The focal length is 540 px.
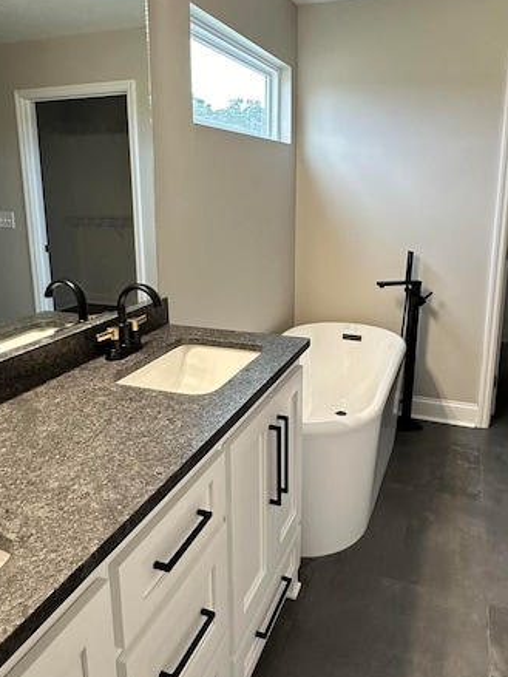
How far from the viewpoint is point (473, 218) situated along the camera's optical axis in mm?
3005

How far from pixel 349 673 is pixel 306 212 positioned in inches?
97.1

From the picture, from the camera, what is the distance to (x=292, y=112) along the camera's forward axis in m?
3.17

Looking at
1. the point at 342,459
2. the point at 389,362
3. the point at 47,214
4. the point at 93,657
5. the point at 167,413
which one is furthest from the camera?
the point at 389,362

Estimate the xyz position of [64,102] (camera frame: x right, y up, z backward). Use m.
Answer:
(-0.54, 0.68, -1.50)

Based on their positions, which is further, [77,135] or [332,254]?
[332,254]

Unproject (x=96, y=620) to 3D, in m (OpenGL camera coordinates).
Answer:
(-0.24, -0.42, -0.87)

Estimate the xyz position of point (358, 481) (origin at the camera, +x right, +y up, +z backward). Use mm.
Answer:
(426, -565, -2226)

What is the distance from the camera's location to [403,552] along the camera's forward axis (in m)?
2.25

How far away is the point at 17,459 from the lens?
107 cm

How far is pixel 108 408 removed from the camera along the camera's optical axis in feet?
4.28

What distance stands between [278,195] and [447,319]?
1.25 meters

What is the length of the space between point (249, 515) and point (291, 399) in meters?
0.40

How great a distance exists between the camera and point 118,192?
5.64 ft

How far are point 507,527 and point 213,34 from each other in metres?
2.50

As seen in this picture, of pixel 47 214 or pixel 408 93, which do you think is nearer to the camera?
pixel 47 214

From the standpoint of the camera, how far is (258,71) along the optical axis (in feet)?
9.46

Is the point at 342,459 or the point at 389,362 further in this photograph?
the point at 389,362

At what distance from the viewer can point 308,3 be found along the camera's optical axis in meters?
3.01

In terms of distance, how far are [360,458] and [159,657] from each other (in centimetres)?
127

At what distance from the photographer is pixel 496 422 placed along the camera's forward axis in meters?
3.37

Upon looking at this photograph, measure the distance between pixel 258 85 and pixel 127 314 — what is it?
5.87ft

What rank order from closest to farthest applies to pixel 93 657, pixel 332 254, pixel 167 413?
pixel 93 657, pixel 167 413, pixel 332 254
